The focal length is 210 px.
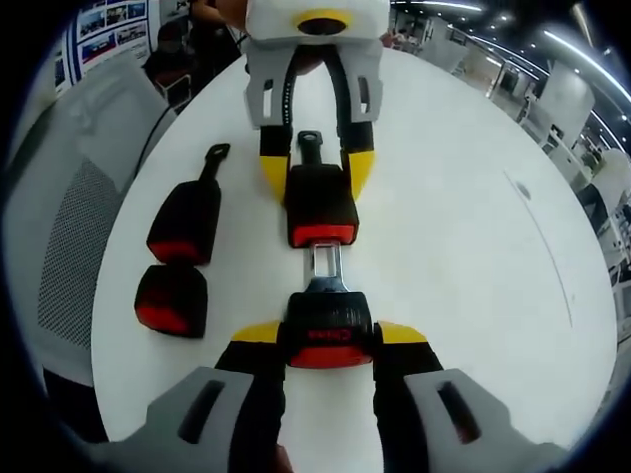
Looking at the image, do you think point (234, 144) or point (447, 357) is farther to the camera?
point (234, 144)

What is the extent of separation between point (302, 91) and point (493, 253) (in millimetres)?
404

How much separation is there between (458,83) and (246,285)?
3.463 feet

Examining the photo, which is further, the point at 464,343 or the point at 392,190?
the point at 392,190

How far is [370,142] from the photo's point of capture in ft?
0.48

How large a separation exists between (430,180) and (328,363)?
0.23 meters

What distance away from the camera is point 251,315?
13.6 centimetres

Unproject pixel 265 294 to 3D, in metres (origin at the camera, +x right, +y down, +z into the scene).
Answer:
(-0.036, 0.041, 0.145)

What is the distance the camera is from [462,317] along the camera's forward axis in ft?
0.46

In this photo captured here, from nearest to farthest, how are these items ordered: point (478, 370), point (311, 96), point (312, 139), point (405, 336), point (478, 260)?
point (405, 336), point (478, 370), point (478, 260), point (312, 139), point (311, 96)

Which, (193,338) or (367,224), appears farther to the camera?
(367,224)

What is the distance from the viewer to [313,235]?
0.15 metres

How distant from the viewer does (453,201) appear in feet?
0.71

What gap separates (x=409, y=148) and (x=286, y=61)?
8.57 inches

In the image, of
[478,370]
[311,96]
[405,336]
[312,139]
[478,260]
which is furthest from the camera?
[311,96]

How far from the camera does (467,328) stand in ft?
0.44

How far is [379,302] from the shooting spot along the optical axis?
0.483 ft

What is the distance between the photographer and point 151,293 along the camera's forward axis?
4.06 inches

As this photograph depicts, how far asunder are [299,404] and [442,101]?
2.043ft

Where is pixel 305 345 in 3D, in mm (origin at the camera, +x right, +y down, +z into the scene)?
(-6, 58, 104)

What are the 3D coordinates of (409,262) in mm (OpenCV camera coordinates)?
(80, 22, 168)

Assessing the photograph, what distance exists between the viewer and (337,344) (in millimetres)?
103

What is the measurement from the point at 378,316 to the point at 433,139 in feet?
0.97
